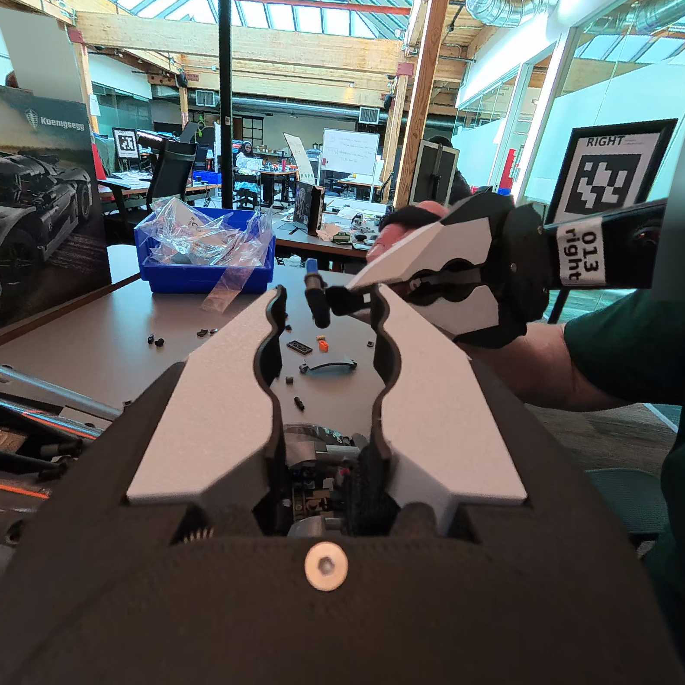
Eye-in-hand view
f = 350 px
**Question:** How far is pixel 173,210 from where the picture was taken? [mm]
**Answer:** 589

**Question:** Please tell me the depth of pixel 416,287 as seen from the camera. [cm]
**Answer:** 20.6

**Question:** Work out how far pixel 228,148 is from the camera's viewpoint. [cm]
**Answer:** 146.1

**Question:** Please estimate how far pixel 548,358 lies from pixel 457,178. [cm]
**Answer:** 189.1

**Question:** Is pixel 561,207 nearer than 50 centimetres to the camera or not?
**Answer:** No

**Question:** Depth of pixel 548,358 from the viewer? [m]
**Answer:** 0.429

